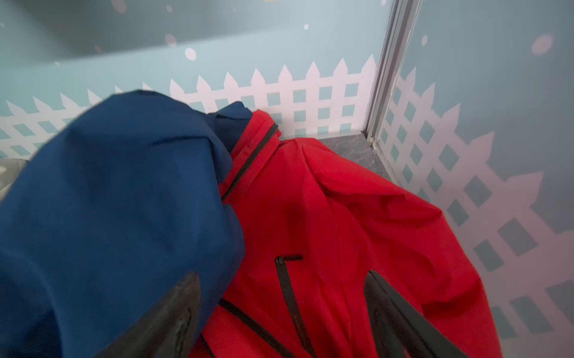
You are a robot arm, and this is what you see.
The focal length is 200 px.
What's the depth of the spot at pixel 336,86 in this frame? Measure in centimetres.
45.8
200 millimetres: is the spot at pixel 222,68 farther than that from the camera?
yes
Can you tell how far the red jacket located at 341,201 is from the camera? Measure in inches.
12.2
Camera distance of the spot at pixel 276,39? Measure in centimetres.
39.9
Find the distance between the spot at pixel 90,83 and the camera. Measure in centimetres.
55.4
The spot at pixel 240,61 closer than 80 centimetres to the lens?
yes
